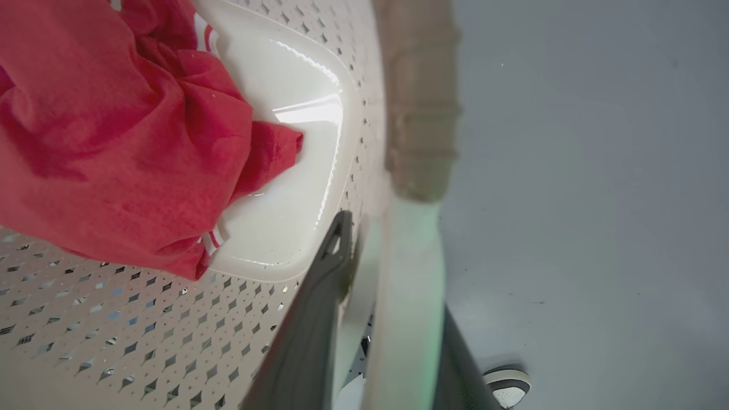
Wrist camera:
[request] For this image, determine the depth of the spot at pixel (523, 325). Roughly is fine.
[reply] about 0.52 meters
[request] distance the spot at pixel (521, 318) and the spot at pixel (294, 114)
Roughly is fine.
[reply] about 0.54 meters
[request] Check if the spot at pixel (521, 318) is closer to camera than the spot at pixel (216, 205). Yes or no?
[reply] no
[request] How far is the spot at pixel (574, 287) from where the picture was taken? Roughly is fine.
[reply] about 0.47 meters
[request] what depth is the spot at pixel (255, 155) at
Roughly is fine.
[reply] about 0.20 meters
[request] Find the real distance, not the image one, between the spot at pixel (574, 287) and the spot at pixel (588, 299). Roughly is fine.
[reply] about 0.04 meters
